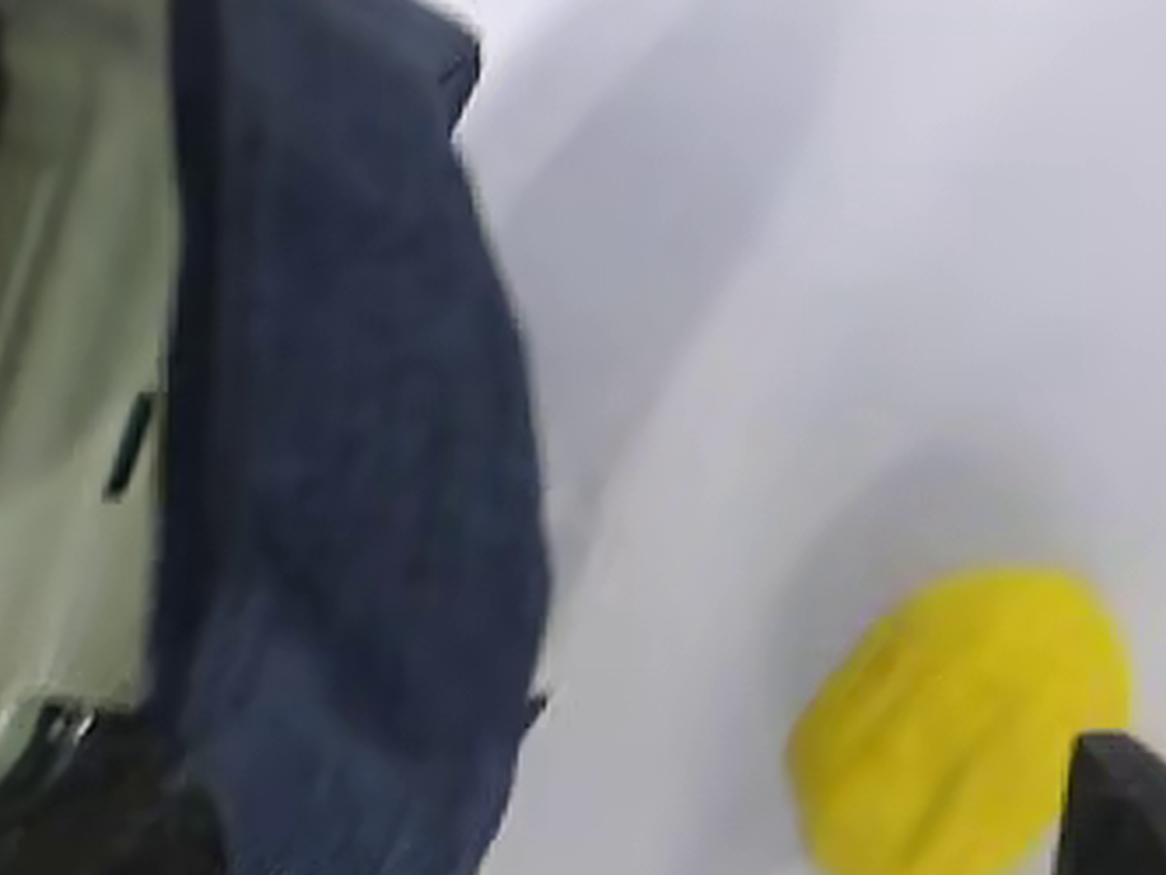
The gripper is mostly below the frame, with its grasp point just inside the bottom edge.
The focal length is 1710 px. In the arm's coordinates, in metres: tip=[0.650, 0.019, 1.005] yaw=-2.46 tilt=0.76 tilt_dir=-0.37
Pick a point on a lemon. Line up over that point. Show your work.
Lemon: pixel (957, 736)
Where the gripper would land: (1117, 863)
Error right in the image ≈ -0.028 m
Error up in the image ≈ 0.024 m
Image right, in the arm's axes = (cos(yaw), sin(yaw)) = (cos(-2.46), sin(-2.46)) = (-0.777, -0.630)
Image up, in the arm's axes = (-sin(yaw), cos(yaw)) = (0.630, -0.777)
Move = error right * image right + error up * image up = -0.028 * (-0.777, -0.630) + 0.024 * (0.630, -0.777) = (0.037, -0.001) m
New position = tip + move = (0.650, 0.019) + (0.037, -0.001) = (0.687, 0.018) m
Length of the move = sqrt(0.037^2 + (-0.001)^2) = 0.037 m
Lined up before the move (within 0.02 m)? 0.037 >= 0.02, so no
